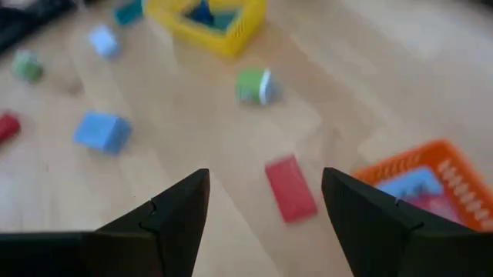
Does reaching the red block at (291, 188) mean moving the hand left or right? Use a full sentence.
Answer:
Aligning the TCP with the red block at (291, 188) requires a shift to the right.
how far in front of the tool tip is the red block at (291, 188), along the approach
Use a full sentence.
Answer:
The forward offset of the red block at (291, 188) from the gripper's fingertips along the approach axis is 5 inches.
in gripper-cam coordinates, is the red block at (291, 188) an up move or a down move? Use a full sentence.
Answer:
To point straight at the red block at (291, 188), the robot's hand shifts in its camera picture down.
